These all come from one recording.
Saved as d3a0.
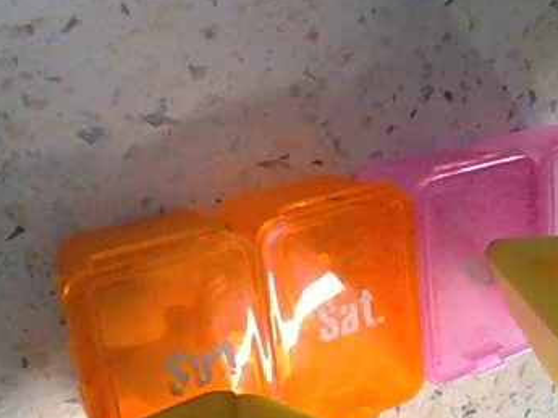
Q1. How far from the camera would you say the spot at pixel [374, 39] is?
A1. 12.4 cm

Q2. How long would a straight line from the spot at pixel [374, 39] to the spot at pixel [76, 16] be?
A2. 5.7 cm

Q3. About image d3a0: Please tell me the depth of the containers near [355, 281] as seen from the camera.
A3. 10.4 cm

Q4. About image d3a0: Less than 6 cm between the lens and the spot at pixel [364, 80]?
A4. No

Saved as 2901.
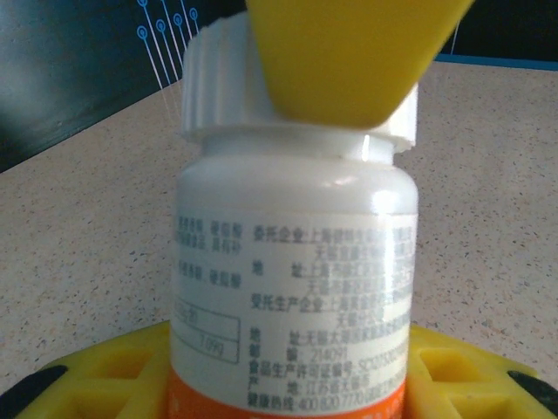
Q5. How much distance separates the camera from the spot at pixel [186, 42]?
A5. 56.9 cm

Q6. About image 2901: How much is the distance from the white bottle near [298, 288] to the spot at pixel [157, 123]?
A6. 45.8 cm

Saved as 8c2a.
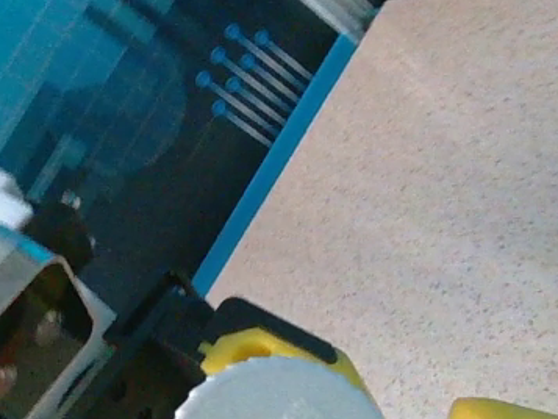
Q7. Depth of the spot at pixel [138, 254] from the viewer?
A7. 78.9 cm

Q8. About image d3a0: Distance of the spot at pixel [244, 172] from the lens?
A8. 11.6 cm

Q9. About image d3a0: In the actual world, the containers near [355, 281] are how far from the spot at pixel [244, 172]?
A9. 2.9 cm

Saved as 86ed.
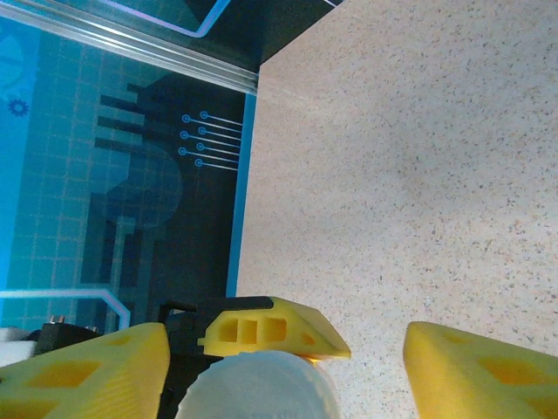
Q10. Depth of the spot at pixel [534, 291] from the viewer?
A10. 26.6 cm

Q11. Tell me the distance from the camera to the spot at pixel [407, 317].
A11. 36.2 cm

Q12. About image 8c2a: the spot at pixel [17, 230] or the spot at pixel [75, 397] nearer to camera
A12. The spot at pixel [17, 230]

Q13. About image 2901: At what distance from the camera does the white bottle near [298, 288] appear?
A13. 4.8 cm

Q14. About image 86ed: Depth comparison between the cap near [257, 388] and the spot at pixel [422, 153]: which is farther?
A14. The spot at pixel [422, 153]

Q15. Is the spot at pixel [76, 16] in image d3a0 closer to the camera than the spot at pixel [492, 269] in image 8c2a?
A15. Yes

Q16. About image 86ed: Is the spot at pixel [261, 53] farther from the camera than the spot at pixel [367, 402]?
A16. Yes

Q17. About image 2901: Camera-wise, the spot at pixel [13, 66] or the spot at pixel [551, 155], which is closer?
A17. The spot at pixel [551, 155]

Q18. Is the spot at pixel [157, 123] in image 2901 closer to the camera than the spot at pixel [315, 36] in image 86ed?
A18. Yes

